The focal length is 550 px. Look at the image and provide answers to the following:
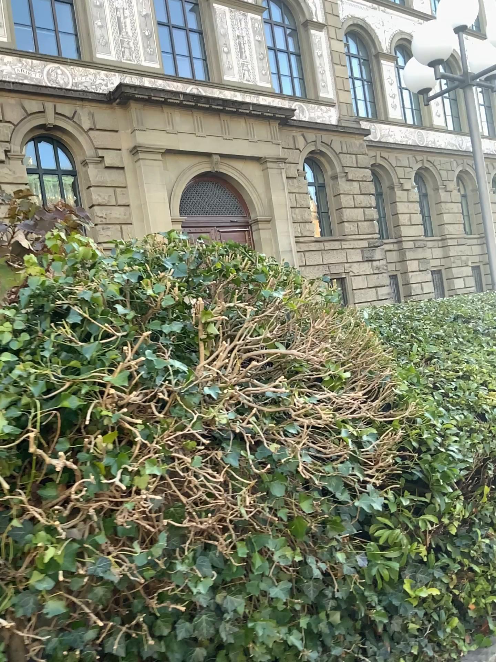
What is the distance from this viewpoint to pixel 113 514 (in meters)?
1.66

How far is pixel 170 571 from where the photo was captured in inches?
67.0

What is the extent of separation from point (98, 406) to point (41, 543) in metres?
0.45

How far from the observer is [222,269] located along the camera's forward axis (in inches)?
95.6

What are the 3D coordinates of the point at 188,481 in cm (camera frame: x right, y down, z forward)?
(-19, 52, 181)

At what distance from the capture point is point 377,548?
2238 mm

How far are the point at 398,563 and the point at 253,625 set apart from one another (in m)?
0.73

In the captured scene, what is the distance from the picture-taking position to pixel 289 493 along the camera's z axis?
1961 mm

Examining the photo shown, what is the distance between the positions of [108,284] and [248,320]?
1.82 ft

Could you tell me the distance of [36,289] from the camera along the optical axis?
202cm

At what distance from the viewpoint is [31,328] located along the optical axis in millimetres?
2018

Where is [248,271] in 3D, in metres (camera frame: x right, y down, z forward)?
(0.01, -0.24, 2.52)

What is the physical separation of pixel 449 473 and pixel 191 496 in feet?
4.35

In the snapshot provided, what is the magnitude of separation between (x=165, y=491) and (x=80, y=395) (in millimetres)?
411

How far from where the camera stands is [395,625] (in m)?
2.16

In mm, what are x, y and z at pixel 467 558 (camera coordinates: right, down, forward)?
(1003, 1066, 2490)

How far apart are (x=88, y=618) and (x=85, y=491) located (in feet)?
1.21

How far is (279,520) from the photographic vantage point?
191cm
